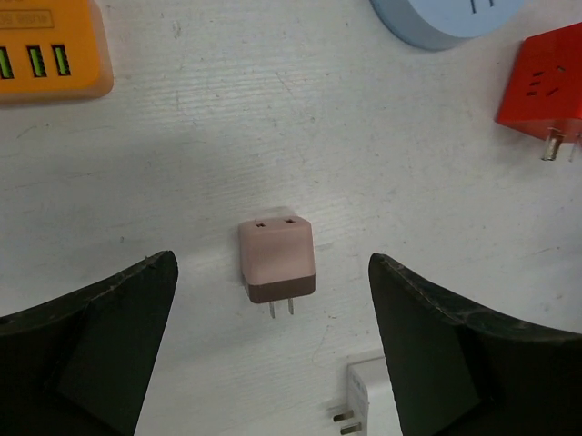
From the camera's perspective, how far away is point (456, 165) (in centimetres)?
25.6

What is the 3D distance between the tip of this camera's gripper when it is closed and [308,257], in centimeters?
6.2

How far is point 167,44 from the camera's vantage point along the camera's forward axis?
18.9 centimetres

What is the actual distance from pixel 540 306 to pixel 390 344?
27.4cm

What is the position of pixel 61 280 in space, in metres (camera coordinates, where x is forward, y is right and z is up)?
(0.200, -0.126, -0.033)

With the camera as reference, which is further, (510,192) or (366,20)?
(510,192)

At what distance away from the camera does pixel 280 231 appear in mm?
202

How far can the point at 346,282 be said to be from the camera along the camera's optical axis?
0.826 feet

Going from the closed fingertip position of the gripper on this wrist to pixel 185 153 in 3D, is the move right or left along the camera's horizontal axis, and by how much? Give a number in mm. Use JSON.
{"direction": "left", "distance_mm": 51}

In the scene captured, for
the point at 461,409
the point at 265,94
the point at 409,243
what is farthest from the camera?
the point at 409,243

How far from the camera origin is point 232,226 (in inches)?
8.67

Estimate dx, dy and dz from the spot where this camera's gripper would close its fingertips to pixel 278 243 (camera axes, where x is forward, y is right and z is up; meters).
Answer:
(0.053, 0.002, 0.004)

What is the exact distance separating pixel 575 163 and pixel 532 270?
93 millimetres

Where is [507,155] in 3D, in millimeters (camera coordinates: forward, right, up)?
(267, 169, 50)

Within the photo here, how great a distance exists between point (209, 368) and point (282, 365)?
2.00 inches

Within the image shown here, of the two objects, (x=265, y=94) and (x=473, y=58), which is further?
(x=473, y=58)

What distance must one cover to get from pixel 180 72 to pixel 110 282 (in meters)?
0.132

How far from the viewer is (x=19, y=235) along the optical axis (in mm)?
189

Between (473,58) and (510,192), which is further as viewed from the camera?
(510,192)

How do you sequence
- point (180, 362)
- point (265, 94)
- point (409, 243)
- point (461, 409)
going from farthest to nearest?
point (409, 243), point (180, 362), point (265, 94), point (461, 409)

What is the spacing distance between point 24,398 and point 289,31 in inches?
8.08

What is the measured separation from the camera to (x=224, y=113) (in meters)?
0.205

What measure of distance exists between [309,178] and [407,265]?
4.04 inches

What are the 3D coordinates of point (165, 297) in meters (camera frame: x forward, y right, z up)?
(0.138, -0.046, -0.030)

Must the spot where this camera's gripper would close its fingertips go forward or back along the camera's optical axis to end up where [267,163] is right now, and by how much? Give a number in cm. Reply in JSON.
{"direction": "forward", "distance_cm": 6.8}

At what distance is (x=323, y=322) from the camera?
0.833ft

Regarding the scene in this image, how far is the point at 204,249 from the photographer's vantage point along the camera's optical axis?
0.717 feet
